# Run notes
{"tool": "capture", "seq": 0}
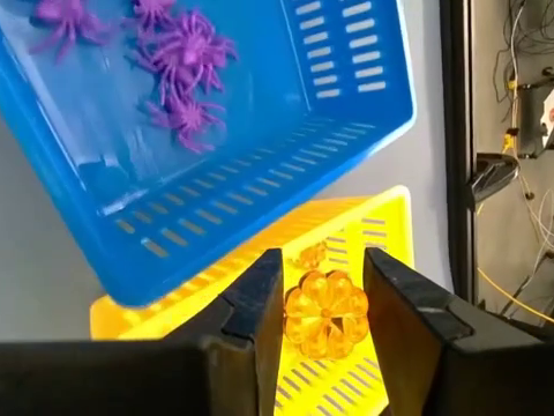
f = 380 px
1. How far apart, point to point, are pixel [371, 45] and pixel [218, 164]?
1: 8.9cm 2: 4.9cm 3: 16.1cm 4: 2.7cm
1
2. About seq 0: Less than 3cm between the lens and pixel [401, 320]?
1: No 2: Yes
1
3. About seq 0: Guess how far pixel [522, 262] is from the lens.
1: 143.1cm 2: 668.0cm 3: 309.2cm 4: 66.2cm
3
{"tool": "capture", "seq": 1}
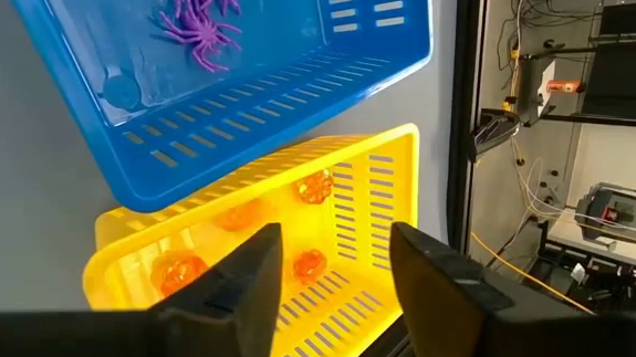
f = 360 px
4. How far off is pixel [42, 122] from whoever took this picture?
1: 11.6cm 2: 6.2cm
1
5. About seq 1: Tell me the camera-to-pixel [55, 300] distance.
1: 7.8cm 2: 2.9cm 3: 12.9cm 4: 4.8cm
3
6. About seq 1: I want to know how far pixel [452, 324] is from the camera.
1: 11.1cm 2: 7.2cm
2
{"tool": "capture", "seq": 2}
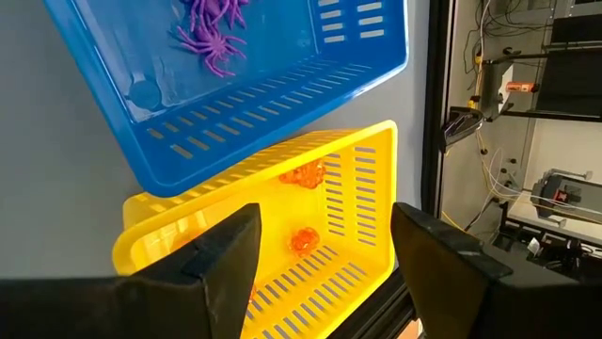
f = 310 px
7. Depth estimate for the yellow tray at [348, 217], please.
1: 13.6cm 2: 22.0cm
2
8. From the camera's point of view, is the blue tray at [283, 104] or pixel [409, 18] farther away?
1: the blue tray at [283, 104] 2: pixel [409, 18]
2
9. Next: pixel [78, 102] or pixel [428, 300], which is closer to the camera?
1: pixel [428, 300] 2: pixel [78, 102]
1
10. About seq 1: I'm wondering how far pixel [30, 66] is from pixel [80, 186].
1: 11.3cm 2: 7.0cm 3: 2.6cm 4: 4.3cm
4
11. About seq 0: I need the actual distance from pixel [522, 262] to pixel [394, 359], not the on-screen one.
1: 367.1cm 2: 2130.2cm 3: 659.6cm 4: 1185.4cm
1
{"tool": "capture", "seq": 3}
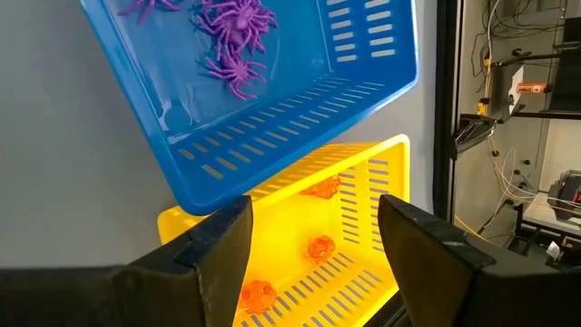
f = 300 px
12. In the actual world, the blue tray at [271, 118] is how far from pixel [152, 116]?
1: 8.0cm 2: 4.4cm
1
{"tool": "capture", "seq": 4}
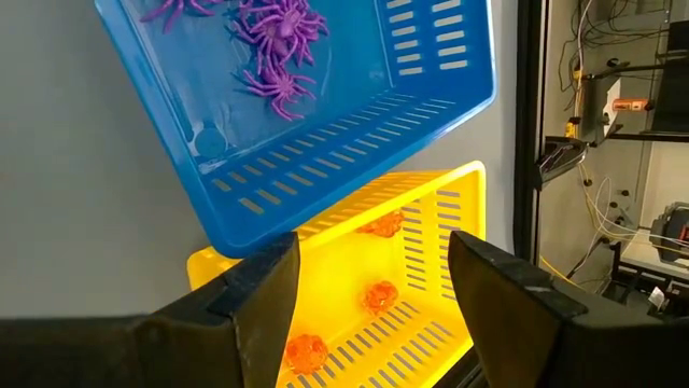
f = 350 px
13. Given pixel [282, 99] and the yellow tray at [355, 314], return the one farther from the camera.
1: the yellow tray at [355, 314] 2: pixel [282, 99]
1
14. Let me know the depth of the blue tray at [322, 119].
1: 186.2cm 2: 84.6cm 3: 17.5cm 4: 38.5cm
3
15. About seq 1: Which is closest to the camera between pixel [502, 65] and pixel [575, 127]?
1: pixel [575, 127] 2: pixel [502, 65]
2
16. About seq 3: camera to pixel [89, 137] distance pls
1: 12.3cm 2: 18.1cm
1
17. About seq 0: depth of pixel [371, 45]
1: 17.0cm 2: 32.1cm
1
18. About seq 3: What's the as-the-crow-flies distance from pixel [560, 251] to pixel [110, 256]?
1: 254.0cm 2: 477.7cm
2
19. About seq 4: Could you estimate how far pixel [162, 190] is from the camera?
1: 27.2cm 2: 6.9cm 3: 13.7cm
3
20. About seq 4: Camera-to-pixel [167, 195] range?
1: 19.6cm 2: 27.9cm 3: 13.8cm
3
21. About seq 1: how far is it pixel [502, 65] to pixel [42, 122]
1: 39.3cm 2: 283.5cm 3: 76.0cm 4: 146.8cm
2
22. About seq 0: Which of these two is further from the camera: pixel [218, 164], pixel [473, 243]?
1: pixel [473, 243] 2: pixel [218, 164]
1
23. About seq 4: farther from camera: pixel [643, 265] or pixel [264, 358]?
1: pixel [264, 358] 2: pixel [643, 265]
2
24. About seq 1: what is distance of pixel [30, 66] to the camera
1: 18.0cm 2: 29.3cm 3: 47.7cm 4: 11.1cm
4
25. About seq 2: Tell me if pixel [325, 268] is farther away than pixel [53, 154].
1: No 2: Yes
2
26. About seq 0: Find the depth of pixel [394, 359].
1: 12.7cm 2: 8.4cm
2
